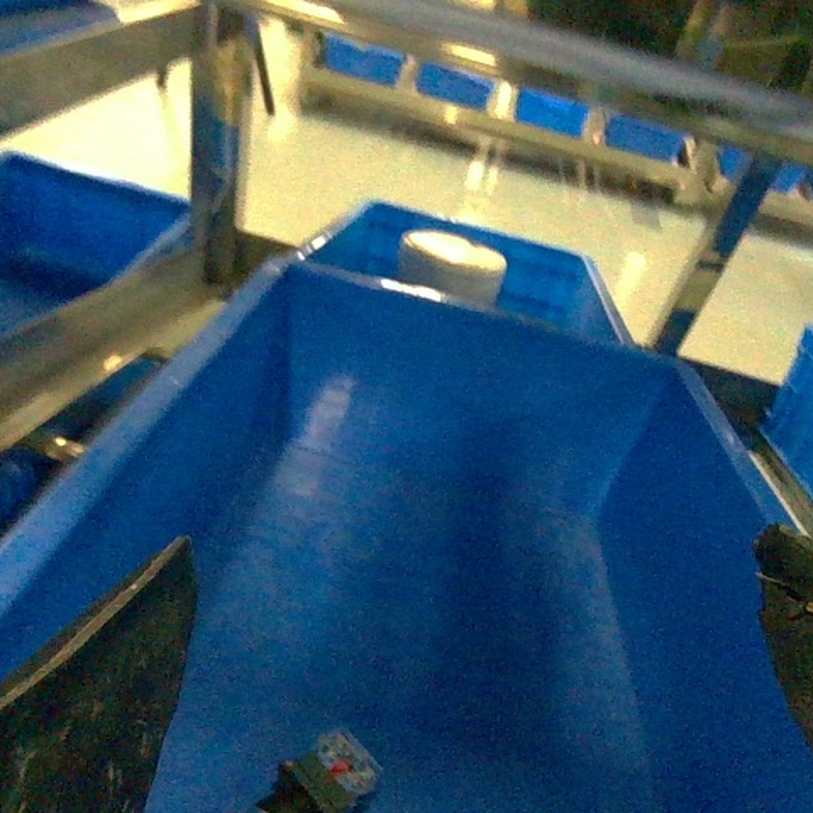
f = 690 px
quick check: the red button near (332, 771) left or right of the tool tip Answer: left
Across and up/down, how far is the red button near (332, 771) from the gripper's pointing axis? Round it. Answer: 5 cm to the left / 25 cm down
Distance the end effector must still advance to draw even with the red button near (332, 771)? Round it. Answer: 13 cm
